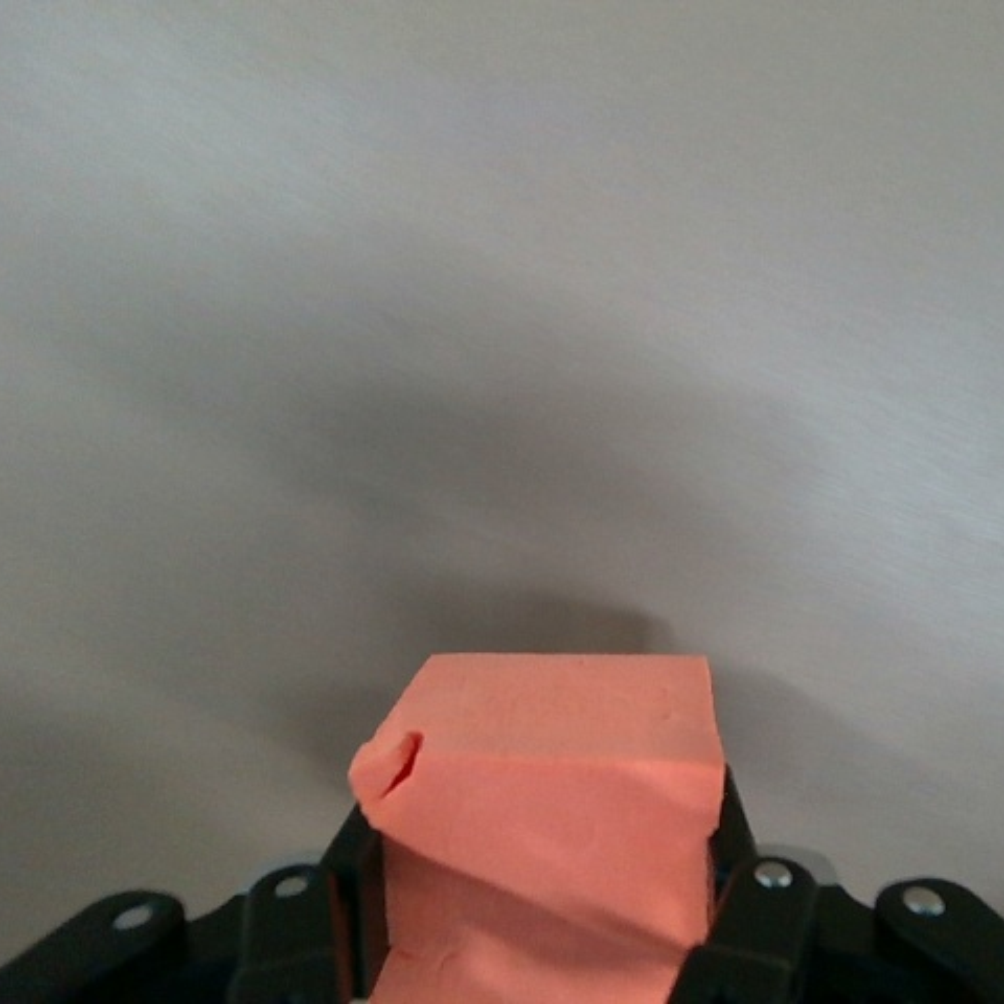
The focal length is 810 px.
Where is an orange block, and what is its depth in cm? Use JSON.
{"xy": [540, 793], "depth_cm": 12.6}
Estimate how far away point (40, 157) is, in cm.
21.4
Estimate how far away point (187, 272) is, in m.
0.21
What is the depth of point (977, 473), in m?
0.20
